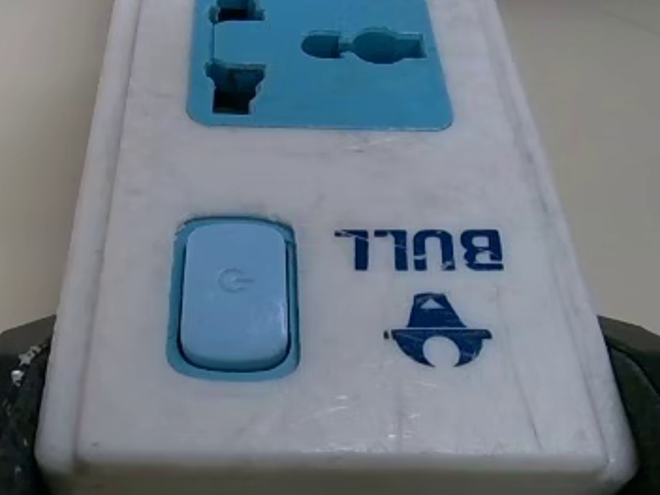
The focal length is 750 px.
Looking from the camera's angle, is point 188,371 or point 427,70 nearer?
point 188,371

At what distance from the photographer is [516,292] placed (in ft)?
0.259

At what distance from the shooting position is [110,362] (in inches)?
2.70

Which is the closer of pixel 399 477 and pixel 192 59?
pixel 399 477

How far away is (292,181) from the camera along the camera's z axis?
8.5 cm

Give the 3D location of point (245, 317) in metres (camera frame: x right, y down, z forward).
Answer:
(-0.009, 0.007, 0.075)

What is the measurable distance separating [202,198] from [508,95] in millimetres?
43

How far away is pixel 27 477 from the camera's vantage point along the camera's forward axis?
0.065 metres

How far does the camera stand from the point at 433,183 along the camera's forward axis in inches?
3.41

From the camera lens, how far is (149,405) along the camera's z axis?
0.067 m

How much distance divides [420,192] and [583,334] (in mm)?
23

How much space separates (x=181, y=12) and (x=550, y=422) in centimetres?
7.2

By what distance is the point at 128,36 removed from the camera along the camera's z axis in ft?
0.331

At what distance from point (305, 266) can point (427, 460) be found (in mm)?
23

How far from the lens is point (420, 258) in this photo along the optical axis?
81 mm

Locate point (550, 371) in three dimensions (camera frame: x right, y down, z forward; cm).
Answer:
(2.1, 1.2, 7.4)

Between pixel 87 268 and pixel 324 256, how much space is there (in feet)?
0.082

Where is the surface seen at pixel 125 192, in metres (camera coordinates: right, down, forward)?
(-0.023, -0.006, 0.081)

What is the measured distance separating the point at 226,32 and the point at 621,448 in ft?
0.227

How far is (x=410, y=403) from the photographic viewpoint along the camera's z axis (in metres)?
0.071

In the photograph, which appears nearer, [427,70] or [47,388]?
[47,388]
